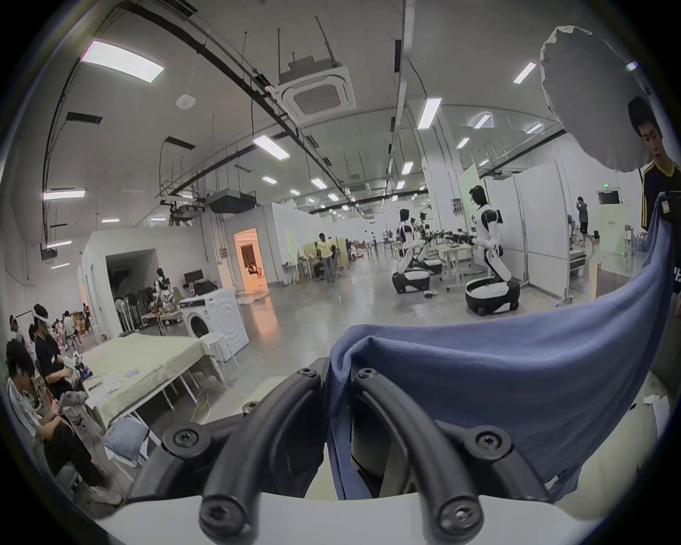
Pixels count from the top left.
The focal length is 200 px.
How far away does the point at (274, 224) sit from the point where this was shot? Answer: 6.862 meters.
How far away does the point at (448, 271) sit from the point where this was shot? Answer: 4.094 meters.
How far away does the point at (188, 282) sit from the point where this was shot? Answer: 5.534 meters.
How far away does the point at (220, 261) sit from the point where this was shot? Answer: 6.748 meters.
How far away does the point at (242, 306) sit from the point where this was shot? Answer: 5.041 meters.
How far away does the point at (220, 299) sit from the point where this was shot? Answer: 2.202 meters.
